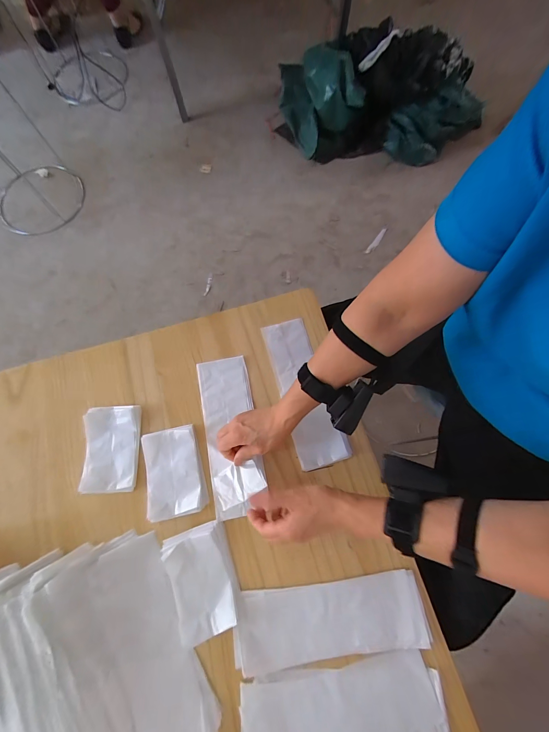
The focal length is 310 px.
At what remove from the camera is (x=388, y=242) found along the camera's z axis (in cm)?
111.0

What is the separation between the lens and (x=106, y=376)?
1.706 ft

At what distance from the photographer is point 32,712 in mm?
354

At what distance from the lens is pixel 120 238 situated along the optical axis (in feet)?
3.720

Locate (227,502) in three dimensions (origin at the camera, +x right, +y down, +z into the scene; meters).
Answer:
(-0.066, 0.194, 0.438)

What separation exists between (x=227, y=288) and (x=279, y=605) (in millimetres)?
910

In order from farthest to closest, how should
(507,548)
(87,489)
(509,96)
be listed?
1. (509,96)
2. (87,489)
3. (507,548)

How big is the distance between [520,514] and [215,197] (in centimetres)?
127.2

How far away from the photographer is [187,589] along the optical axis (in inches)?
17.03

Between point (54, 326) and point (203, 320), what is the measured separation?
2.697 feet

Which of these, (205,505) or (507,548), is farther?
(205,505)

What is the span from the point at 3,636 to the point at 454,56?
1851mm

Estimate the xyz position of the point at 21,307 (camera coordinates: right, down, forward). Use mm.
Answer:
(-853, -196, 1036)

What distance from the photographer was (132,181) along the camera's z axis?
1.187 m

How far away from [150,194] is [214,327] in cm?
94.0

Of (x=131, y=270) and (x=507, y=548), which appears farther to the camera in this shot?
(x=131, y=270)

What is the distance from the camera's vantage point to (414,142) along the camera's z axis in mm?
1124

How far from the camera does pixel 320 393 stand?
39.2 cm

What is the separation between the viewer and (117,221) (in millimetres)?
1166

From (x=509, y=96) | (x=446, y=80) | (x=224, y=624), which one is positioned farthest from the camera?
(x=509, y=96)

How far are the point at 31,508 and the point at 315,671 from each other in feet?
1.539

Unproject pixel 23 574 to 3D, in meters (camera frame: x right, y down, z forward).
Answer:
(-0.324, 0.268, 0.396)

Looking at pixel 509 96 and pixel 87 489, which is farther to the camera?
pixel 509 96
